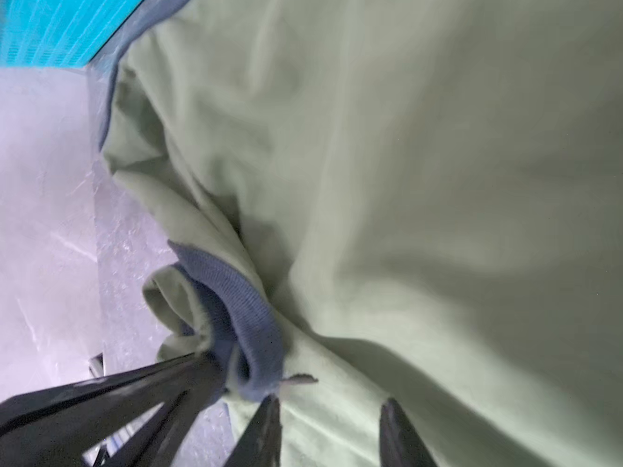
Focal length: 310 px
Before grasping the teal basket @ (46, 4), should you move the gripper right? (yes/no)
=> No
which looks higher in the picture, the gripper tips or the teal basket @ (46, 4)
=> The teal basket @ (46, 4)
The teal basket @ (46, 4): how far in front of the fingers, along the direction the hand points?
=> ~233mm
